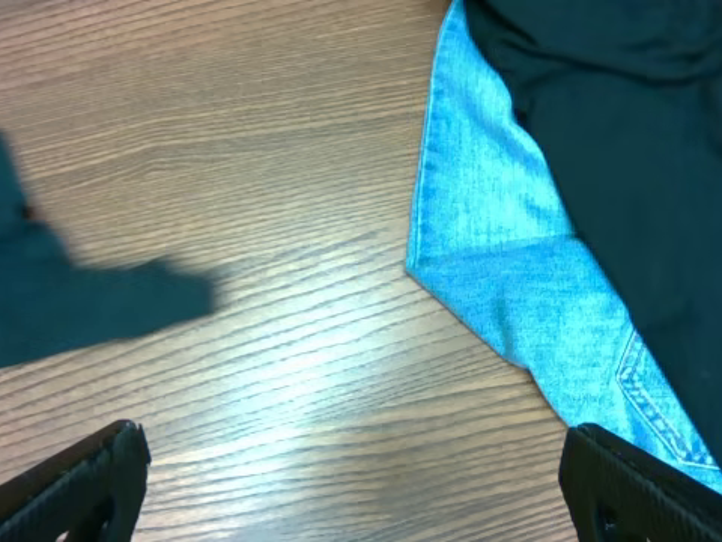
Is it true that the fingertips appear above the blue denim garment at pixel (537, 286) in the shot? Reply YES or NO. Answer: NO
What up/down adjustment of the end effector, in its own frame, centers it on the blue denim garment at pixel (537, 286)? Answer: 74 mm down
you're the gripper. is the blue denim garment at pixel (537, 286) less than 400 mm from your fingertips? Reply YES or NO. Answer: YES
